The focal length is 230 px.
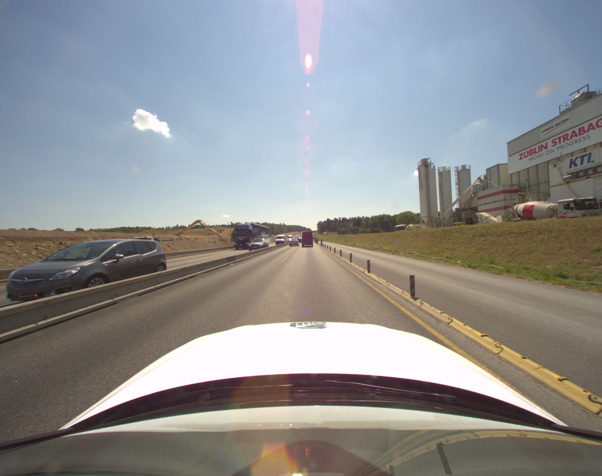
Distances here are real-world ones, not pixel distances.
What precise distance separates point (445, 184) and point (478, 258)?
52372mm

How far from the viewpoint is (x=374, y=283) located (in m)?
7.42

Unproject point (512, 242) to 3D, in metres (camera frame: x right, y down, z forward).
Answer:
(12.62, 0.34, 13.75)

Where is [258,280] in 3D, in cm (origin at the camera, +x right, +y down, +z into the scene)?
(-173, 159, 839)

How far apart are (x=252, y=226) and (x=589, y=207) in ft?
129

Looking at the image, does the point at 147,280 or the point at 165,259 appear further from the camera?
the point at 165,259

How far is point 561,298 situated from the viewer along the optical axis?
217 inches

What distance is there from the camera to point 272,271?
1050 centimetres

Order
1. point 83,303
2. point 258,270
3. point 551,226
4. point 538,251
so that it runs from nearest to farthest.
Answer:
point 83,303 < point 258,270 < point 538,251 < point 551,226

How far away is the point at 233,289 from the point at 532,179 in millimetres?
49565

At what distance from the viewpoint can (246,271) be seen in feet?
35.1

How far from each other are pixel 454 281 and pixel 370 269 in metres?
3.49

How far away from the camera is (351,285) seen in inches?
279

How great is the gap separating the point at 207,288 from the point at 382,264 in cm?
937

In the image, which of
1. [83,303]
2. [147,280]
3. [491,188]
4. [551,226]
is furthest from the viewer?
[491,188]

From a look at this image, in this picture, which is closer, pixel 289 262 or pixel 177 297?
pixel 177 297

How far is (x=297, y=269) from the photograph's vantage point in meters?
10.9

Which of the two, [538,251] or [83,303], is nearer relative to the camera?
[83,303]

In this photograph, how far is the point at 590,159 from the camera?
2499 cm

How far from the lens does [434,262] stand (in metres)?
14.0

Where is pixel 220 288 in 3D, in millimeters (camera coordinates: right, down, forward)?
(-2649, 1586, 6996)

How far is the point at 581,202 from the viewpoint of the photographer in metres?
24.3

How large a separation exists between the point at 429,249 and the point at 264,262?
626 inches
